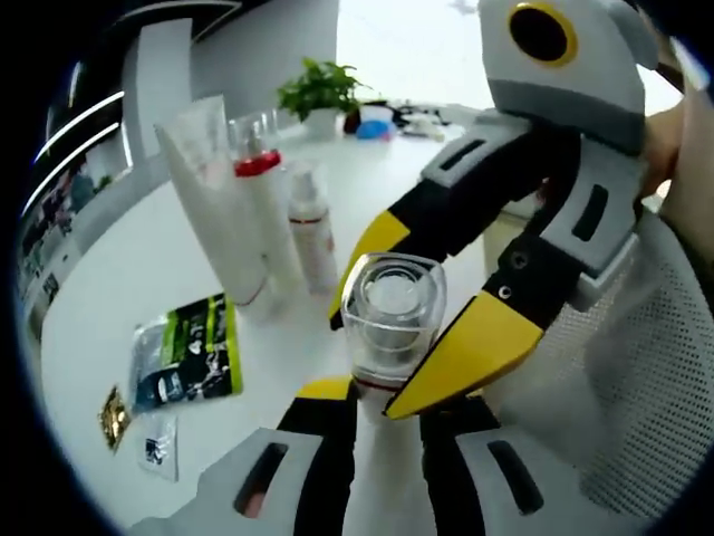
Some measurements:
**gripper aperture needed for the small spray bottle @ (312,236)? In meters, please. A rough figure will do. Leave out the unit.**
0.03

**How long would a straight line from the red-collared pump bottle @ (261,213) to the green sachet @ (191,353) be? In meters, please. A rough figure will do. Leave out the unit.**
0.14

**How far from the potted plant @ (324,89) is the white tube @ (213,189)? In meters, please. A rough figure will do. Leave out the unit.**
0.84

